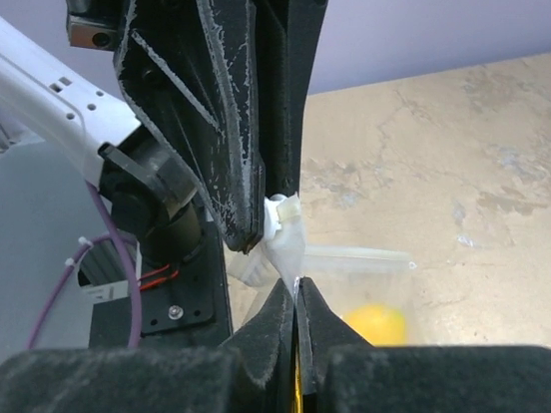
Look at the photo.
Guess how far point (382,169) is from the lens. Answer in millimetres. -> 528
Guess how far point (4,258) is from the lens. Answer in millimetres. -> 491
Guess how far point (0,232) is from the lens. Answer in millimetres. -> 519
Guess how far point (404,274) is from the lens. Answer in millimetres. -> 419
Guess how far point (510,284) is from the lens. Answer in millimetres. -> 395
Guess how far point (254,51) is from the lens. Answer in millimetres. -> 126
